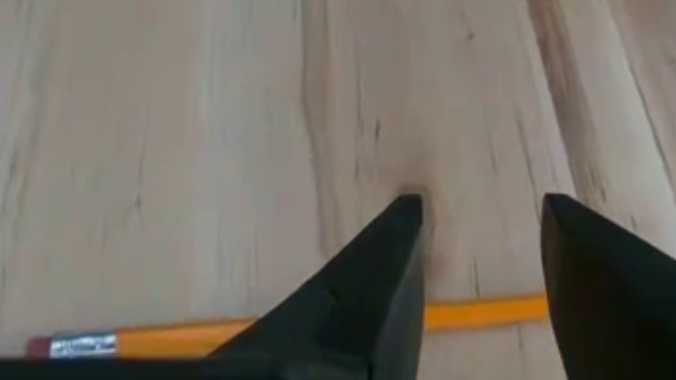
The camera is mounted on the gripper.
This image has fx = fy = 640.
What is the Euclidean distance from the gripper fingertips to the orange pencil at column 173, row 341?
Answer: Approx. 104 millimetres
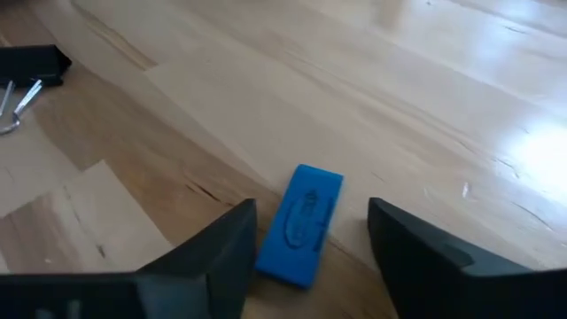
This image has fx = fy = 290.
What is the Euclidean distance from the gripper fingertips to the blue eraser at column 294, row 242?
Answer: Approx. 22 millimetres
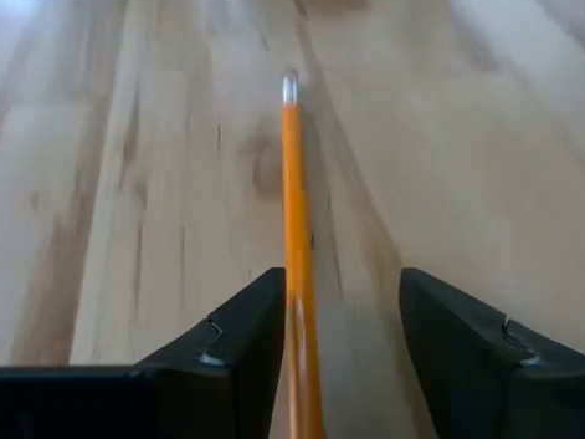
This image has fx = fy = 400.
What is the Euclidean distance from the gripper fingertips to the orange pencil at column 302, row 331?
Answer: Approx. 18 millimetres
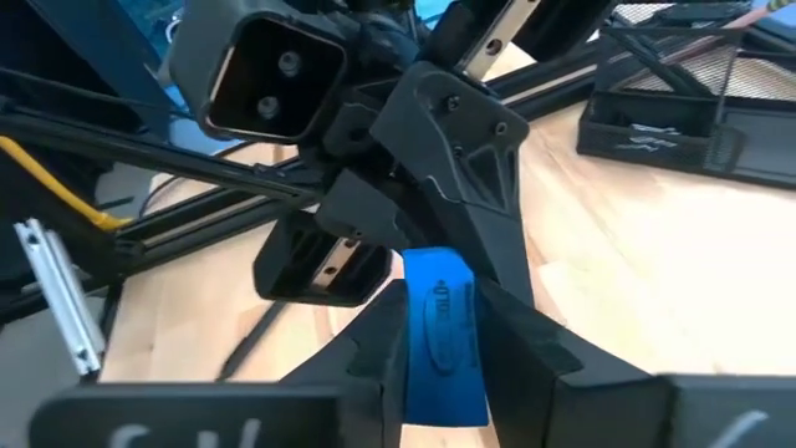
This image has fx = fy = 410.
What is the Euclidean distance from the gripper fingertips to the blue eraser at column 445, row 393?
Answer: Approx. 27 millimetres
